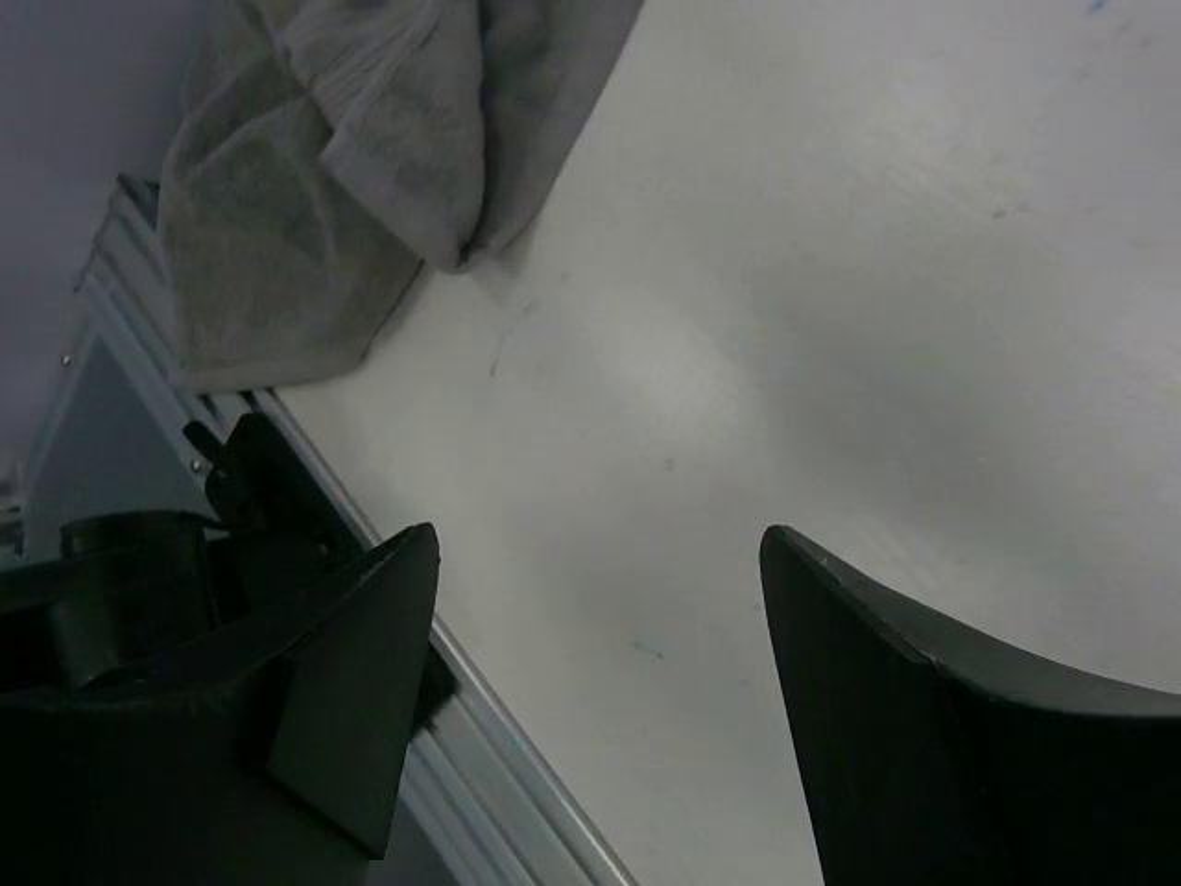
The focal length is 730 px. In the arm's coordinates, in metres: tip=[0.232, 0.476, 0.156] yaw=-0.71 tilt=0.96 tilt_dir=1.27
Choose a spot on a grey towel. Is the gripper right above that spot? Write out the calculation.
Grey towel: pixel (362, 137)
Going straight down, the gripper lands at: (790, 492)
Offset right in the image ≈ -0.146 m
Offset up in the image ≈ 0.136 m
Image right, in the arm's axes = (cos(yaw), sin(yaw)) = (cos(-0.71), sin(-0.71)) = (0.758, -0.652)
Image up, in the arm's axes = (-sin(yaw), cos(yaw)) = (0.652, 0.758)
Move = offset right × image right + offset up × image up = -0.146 × (0.758, -0.652) + 0.136 × (0.652, 0.758) = (-0.022, 0.198) m
Target = tip + move = (0.232, 0.476) + (-0.022, 0.198) = (0.210, 0.674) m
Distance to move = √((-0.022)² + 0.198²) = 0.199 m
Lined up (within 0.02 m)? 0.199 ≥ 0.02, so no
